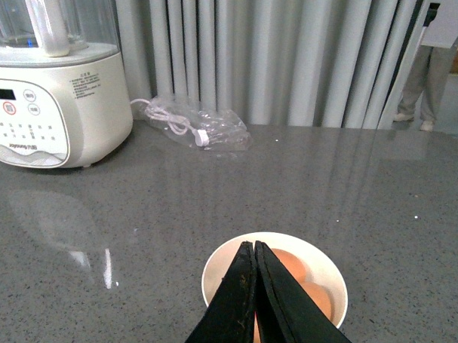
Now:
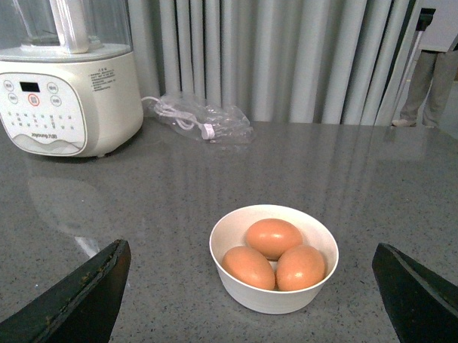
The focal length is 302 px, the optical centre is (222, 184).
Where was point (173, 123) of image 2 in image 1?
[166, 128]
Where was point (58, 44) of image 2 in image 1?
[36, 45]
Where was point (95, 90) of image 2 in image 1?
[77, 96]
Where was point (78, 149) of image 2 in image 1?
[61, 161]
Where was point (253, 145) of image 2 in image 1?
[250, 152]
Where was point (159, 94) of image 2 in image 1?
[150, 95]
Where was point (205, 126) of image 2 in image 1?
[199, 132]
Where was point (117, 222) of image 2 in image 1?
[101, 246]
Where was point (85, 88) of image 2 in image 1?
[66, 95]
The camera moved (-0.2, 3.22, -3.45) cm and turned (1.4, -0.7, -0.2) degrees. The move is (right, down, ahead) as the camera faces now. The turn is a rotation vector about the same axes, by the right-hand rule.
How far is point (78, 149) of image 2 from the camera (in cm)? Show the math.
In image 1: (61, 161)
Lens distortion: small
Without the rotation = (61, 161) rotated by (-1.4, 0.7, 0.2) degrees = (66, 168)
Shift in y = 168 − 149 = 19 px
Pixels from centre = 168 − 184 = -16 px
Depth = (focal length × move down − pixels from centre × move ahead) ÷ shift = (302 × 3.22 − (-16) × (-3.45)) ÷ 19 = (972.44 − 55.2) ÷ 19 = 917.24 ÷ 19 = 48.3 cm
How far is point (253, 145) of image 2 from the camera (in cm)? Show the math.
In image 1: (250, 152)
Lens distortion: small
Without the rotation = (250, 152) rotated by (-1.4, 0.7, 0.2) degrees = (254, 160)
Shift in y = 160 − 145 = 15 px
Pixels from centre = 160 − 184 = -24 px
Depth = (focal length × move down − pixels from centre × move ahead) ÷ shift = (302 × 3.22 − (-24) × (-3.45)) ÷ 15 = (972.44 − 82.8) ÷ 15 = 889.64 ÷ 15 = 59.3 cm
